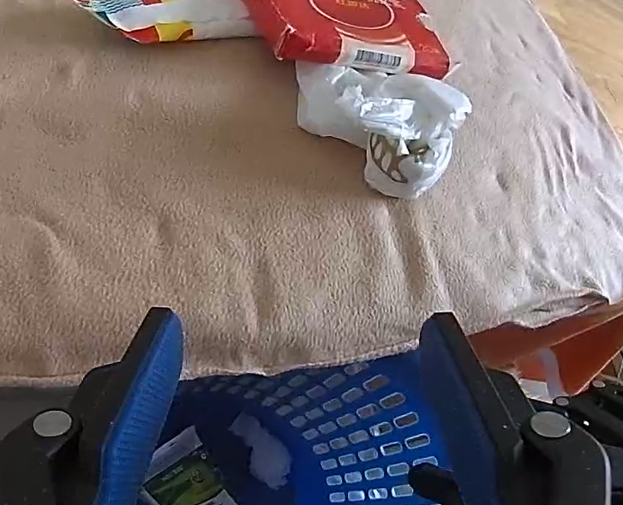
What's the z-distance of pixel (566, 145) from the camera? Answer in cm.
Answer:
about 41.6 centimeters
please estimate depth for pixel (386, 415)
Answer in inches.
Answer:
about 14.3 inches
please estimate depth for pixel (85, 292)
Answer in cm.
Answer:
about 20.3 centimeters
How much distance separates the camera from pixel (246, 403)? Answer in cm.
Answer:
about 46.7 centimeters
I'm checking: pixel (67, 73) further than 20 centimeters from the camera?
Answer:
yes
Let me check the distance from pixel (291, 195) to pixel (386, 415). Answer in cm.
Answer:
about 18.5 centimeters
